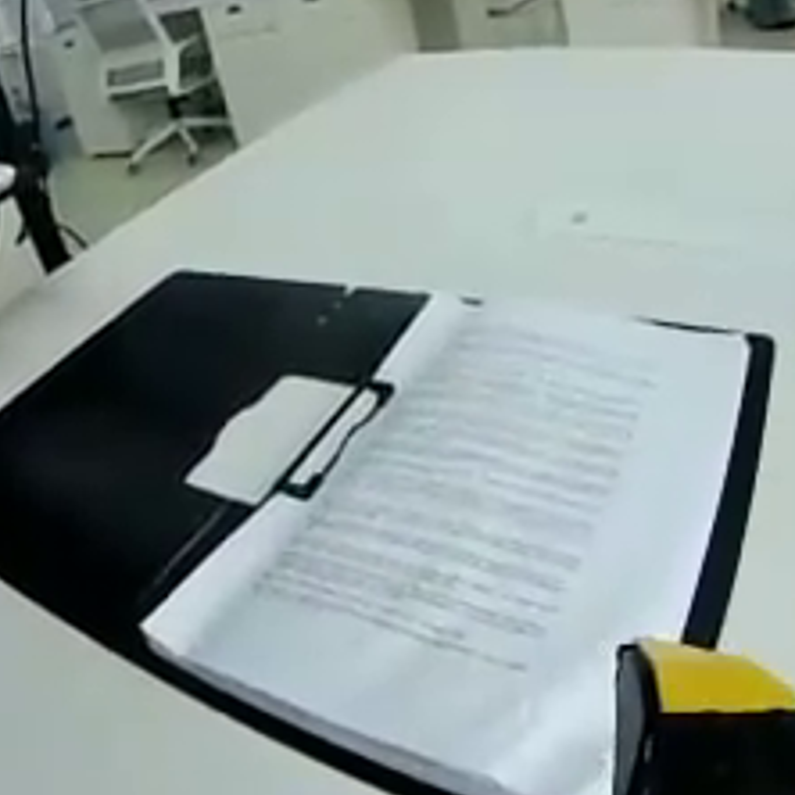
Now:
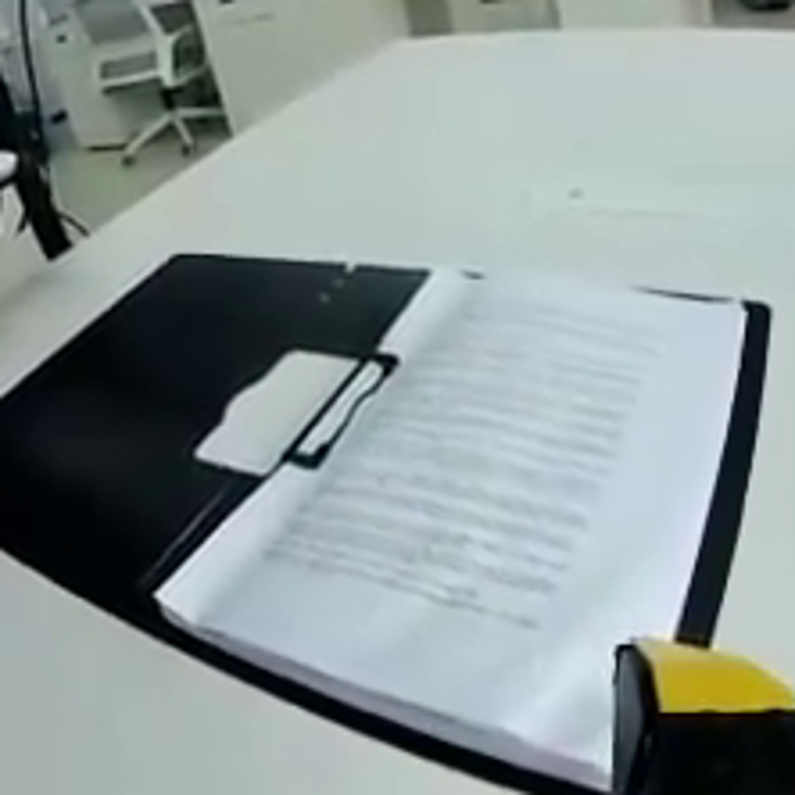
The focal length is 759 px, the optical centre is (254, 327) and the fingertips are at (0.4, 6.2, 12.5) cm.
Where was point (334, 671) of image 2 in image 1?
[322, 711]
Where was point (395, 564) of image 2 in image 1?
[383, 601]
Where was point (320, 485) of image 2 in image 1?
[311, 517]
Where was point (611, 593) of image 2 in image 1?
[603, 633]
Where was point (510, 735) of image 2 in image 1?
[495, 782]
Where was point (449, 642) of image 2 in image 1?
[436, 684]
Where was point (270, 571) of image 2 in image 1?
[259, 604]
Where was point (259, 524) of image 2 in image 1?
[249, 555]
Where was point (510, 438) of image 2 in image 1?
[502, 474]
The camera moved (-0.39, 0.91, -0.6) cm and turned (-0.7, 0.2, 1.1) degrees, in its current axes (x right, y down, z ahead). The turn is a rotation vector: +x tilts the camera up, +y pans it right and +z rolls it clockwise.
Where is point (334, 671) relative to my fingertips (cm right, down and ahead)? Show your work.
Match in image 1: (322, 711)
Lens distortion: too large to triangulate
Depth: about 27.2 cm
Right of the camera: about 3.1 cm
Down from the camera: about 13.4 cm
From the fingertips = (right, down, depth) - fingertips = (3.1, 13.4, 27.2) - (0.4, 6.2, 12.5) = (2.7, 7.2, 14.7) cm
Between the fingers? no
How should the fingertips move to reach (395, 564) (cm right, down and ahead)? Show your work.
Match in image 1: (383, 601)
Lens distortion: too large to triangulate
Depth: about 31.2 cm
Right of the camera: about 6.1 cm
Down from the camera: about 10.2 cm
From the fingertips = (right, down, depth) - fingertips = (6.1, 10.2, 31.2) - (0.4, 6.2, 12.5) = (5.7, 4.0, 18.7) cm
Between the fingers? no
